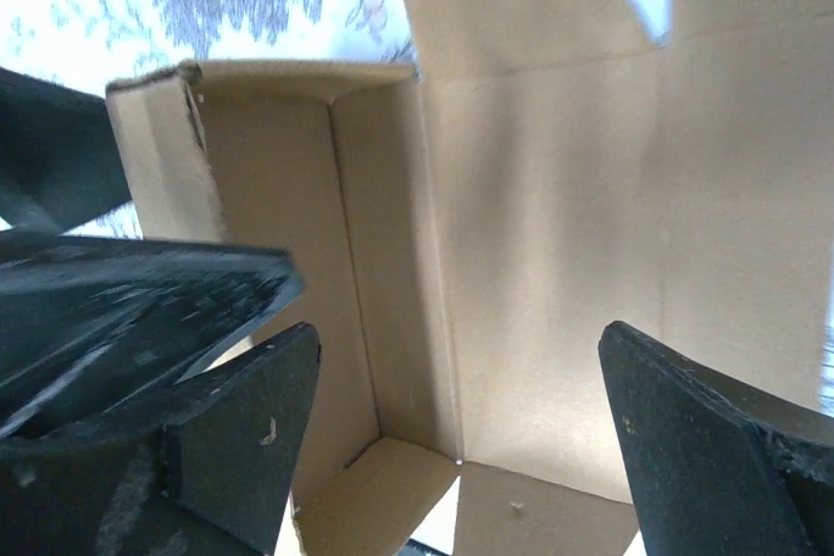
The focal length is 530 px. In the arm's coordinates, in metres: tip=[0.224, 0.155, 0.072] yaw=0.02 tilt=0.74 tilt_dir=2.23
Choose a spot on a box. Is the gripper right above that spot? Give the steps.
Box: at (559, 189)
Where the gripper would land: (544, 271)
Error right in the image ≈ 0.005 m
Error up in the image ≈ 0.032 m
Image right, in the arm's axes = (cos(yaw), sin(yaw)) = (cos(0.02), sin(0.02)) = (1.000, 0.020)
Image up, in the arm's axes = (-sin(yaw), cos(yaw)) = (-0.020, 1.000)
Move = error right × image right + error up × image up = 0.005 × (1.000, 0.020) + 0.032 × (-0.020, 1.000) = (0.004, 0.032) m
Goal = tip + move = (0.224, 0.155) + (0.004, 0.032) = (0.228, 0.187) m
Length of the move = √(0.004² + 0.032²) = 0.032 m
Lined up (within 0.02 m)? 0.032 ≥ 0.02, so no
